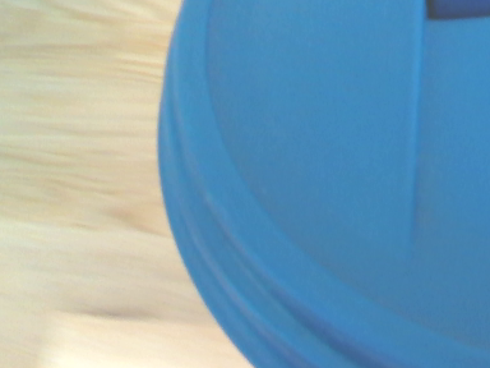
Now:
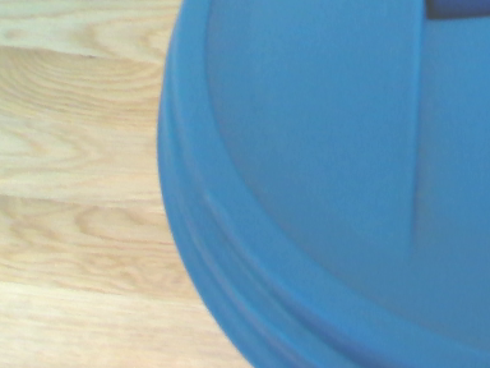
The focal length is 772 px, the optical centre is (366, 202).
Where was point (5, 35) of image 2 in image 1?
out of view
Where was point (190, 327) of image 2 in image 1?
[20, 245]
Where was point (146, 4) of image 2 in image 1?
out of view
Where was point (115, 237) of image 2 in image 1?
out of view
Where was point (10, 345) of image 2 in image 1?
out of view
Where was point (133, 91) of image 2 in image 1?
out of view
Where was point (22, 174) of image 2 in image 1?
out of view
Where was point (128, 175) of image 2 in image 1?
out of view
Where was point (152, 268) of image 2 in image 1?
out of view
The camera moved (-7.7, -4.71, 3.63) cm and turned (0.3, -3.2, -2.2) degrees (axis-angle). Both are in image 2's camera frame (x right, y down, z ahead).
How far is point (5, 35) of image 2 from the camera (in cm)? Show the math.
Same point in image 1: out of view, so can't triangulate
Estimated depth: about 49.6 cm
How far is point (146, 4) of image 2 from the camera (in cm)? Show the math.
Same point in image 1: out of view, so can't triangulate
Estimated depth: about 50.8 cm
